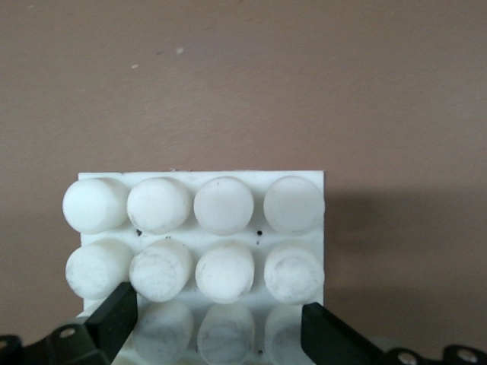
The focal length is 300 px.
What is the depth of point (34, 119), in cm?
16.6
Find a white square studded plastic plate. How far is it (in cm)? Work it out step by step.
Location: (218, 251)
Opposite edges: (66, 268), (323, 268)
Apparent size = 323 − 66 = 257 px
Actual size ≈ 10.8 cm
Distance from the camera = focal length × actual size / apparent size = 300 × 10.8 / 257 = 12.6 cm
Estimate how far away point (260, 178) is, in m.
0.130
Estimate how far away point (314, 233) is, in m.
0.130
